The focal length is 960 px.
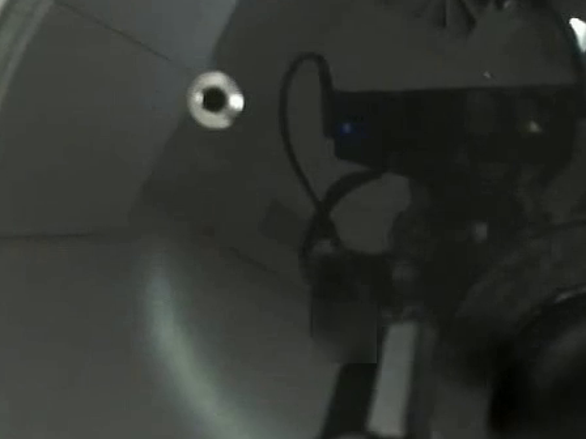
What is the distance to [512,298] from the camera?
163 mm

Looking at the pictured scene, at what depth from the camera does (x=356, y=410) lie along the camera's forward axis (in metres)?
0.13

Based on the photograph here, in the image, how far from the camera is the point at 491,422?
15.8cm

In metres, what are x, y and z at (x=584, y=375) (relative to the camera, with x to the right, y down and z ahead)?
(0.047, 0.026, 0.151)

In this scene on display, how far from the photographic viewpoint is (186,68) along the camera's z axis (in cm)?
18.9

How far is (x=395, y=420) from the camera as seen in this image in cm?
12.5

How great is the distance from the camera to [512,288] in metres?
0.16

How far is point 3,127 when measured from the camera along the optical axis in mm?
197

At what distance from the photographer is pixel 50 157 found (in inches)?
7.80

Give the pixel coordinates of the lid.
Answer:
(565, 177)

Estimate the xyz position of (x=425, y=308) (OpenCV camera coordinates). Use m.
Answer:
(0.025, 0.017, 0.178)
